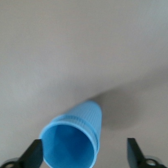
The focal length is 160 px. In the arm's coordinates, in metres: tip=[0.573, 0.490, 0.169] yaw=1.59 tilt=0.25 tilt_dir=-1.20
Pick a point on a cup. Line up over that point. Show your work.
Cup: at (73, 144)
Where the gripper would land: (108, 98)
Gap right in the picture ~ -0.046 m
Gap up in the picture ~ -0.060 m
Picture right, in the arm's axes = (cos(yaw), sin(yaw)) = (cos(1.59), sin(1.59)) = (-0.019, 1.000)
Picture up, in the arm's axes = (-sin(yaw), cos(yaw)) = (-1.000, -0.019)
Move = gap right * picture right + gap up * picture up = -0.046 * (-0.019, 1.000) + (-0.060) * (-1.000, -0.019) = (0.061, -0.045) m
New position = tip + move = (0.573, 0.490) + (0.061, -0.045) = (0.634, 0.445) m
Distance to move = sqrt(0.061**2 + (-0.045)**2) = 0.076 m
Lined up before moving (within 0.02 m)? 0.076 >= 0.02, so no
